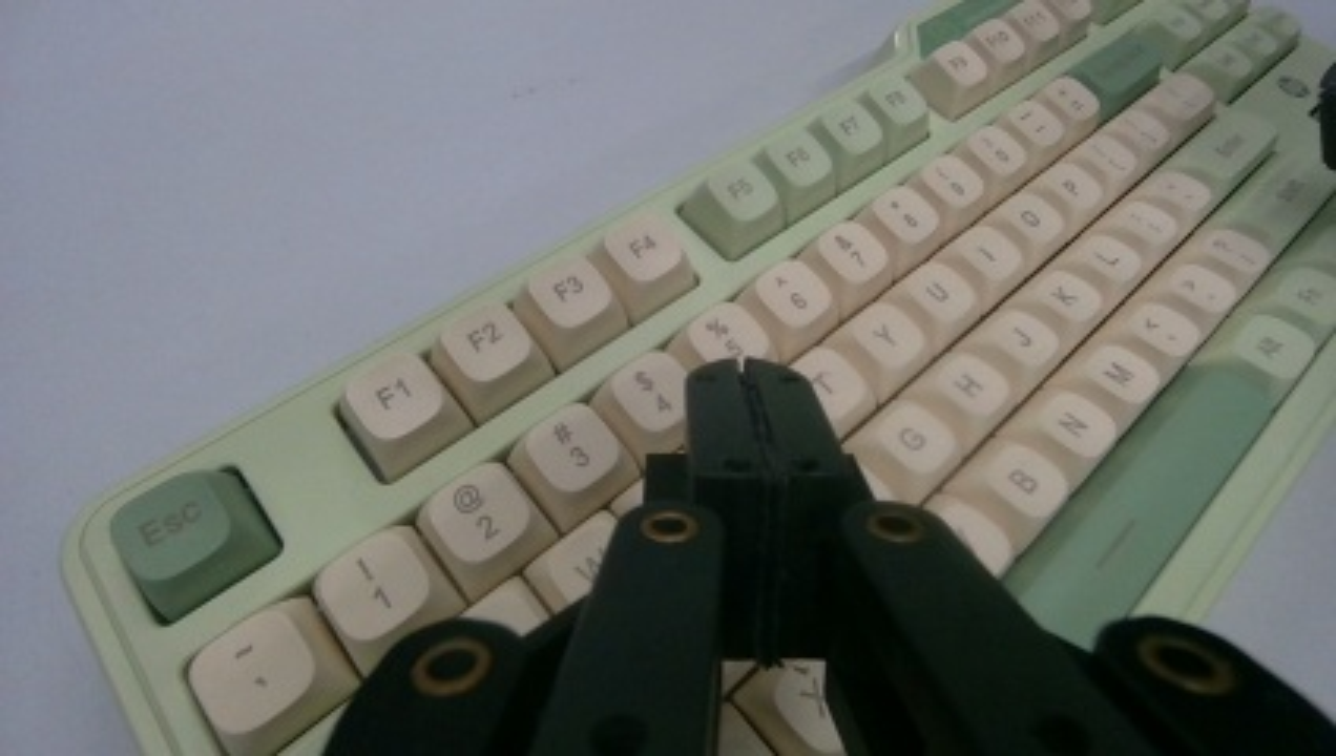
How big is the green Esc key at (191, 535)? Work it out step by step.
Physical size: about 1.9 cm
Endpoints: (161, 485), (223, 588)
Size in pixels = sqrt((223 - 161)^2 + (588 - 485)^2) = 120 px
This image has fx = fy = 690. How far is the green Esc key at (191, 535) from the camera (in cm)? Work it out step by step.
Depth = focal length * physical size / size in pixels = 690 * 1.9 / 120 = 10.9 cm
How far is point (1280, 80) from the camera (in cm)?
21.7
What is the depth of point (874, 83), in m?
0.178
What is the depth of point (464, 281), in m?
0.185
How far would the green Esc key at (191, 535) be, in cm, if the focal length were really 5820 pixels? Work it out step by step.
Depth = focal length * physical size / size in pixels = 5820 * 1.9 / 120 = 92.2 cm
